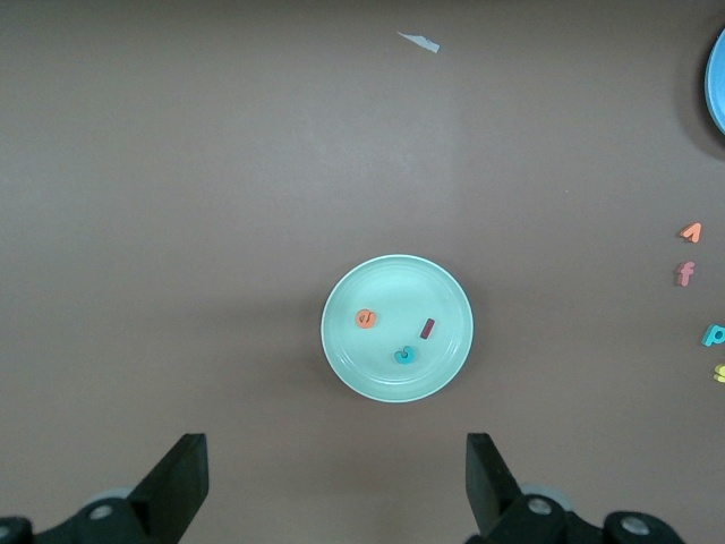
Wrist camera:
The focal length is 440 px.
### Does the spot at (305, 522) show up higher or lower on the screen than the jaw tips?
Lower.

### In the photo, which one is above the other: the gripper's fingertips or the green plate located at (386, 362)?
The green plate located at (386, 362).

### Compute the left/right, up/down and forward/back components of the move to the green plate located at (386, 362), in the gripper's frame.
Right by 3.8cm, down by 9.1cm and forward by 42.6cm.

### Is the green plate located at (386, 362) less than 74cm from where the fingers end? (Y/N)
Y.

